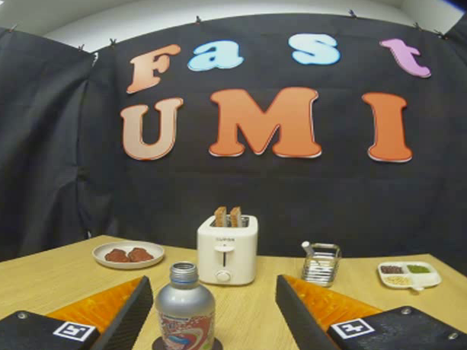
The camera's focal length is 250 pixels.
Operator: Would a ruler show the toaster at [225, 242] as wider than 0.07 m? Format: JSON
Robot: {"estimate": true}
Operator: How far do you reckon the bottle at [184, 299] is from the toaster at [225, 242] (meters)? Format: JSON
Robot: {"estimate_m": 0.27}
